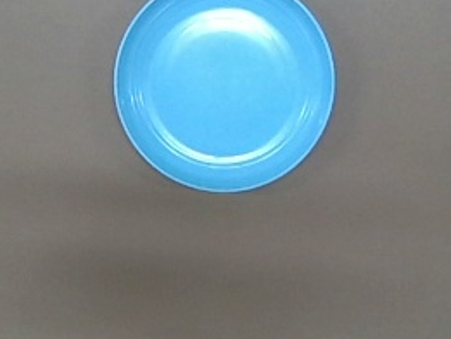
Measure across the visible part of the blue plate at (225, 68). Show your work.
Physical span ≈ 19.6 cm
Edge pixels: (114, 82), (334, 82)
Apparent span = 334 - 114 = 220 px
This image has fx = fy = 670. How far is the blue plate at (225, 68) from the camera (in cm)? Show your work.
Depth = focal length * physical span / apparent span = 670 * 19.6 / 220 = 59.7 cm
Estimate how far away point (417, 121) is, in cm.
62.7
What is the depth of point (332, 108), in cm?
62.6
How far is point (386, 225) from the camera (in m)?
0.64
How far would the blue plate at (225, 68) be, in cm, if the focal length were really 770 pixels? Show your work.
Depth = focal length * physical span / apparent span = 770 * 19.6 / 220 = 68.6 cm
